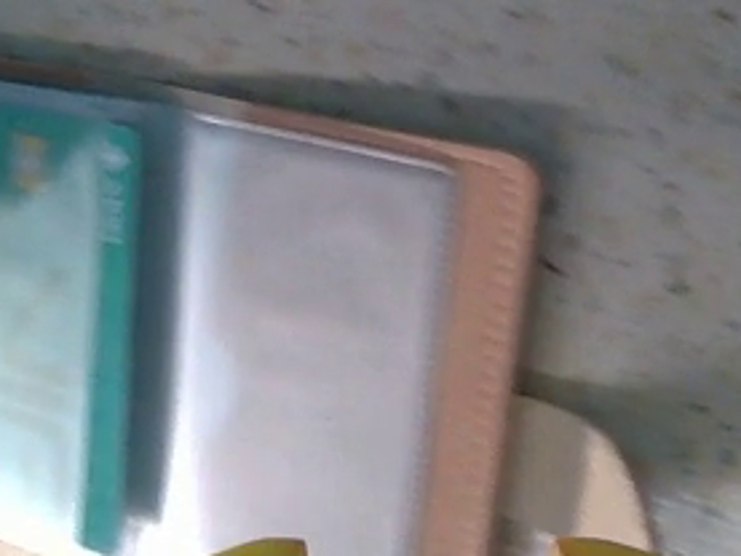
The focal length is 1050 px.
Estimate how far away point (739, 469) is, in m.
0.164
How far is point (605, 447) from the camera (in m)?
0.172
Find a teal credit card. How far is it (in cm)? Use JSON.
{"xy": [25, 167], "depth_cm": 20.5}
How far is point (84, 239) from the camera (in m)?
0.199
